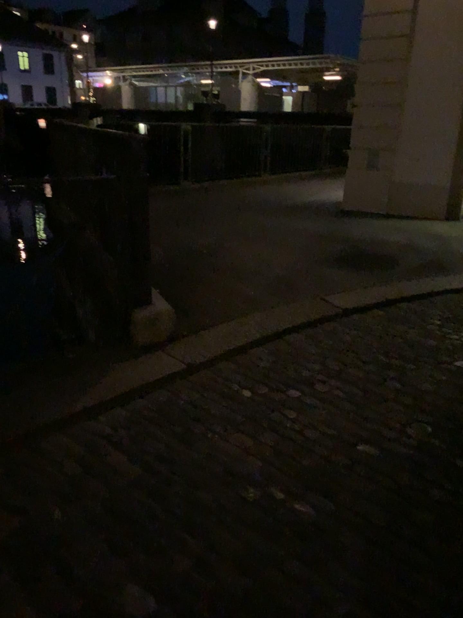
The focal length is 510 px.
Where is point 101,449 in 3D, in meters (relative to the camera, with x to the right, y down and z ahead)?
(-0.56, 0.64, 2.21)

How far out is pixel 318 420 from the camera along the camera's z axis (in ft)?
7.96

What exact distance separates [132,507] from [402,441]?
3.88ft

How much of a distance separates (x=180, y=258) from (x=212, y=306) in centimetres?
116

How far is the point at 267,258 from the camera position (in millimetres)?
4863

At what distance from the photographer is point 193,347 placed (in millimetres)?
3133

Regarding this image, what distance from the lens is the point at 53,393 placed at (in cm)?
257

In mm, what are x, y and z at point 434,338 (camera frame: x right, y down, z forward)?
(1310, 230, 3279)

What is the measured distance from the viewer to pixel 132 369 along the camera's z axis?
9.28ft

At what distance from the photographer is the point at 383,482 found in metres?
1.98

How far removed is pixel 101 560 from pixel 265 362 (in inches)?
63.0

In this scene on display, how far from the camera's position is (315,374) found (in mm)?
2877

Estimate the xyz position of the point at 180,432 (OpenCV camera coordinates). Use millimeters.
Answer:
(-228, 597, 2344)

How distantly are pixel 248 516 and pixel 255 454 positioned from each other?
1.25 feet

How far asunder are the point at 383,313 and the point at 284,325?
773 millimetres

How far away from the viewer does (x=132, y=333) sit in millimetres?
3074

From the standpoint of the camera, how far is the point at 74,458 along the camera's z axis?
7.04 feet
